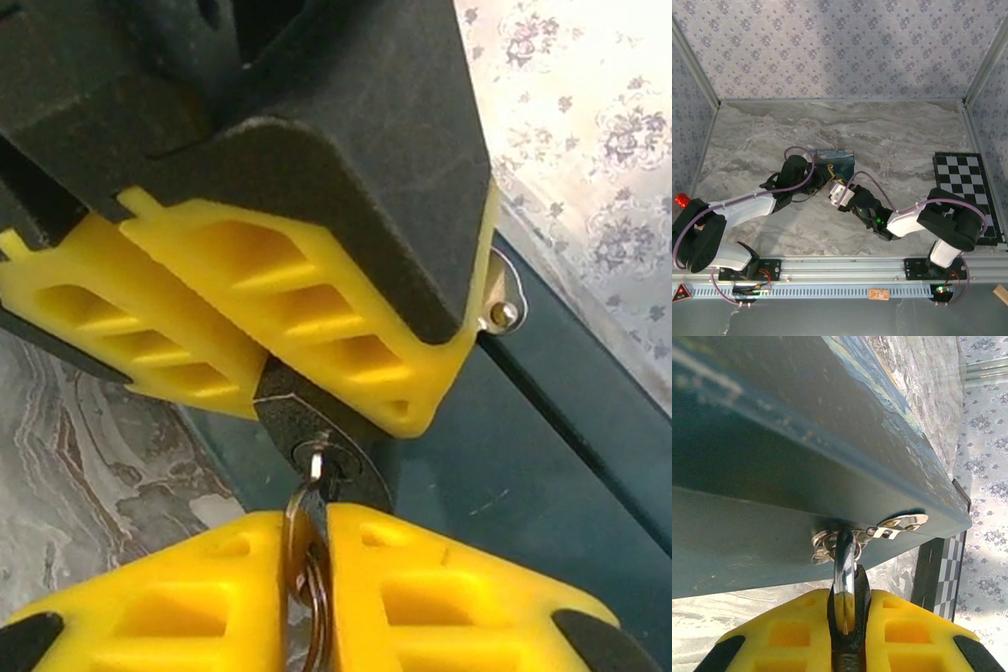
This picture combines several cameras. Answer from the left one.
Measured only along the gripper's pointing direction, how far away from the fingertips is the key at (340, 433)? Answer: 0.9 centimeters
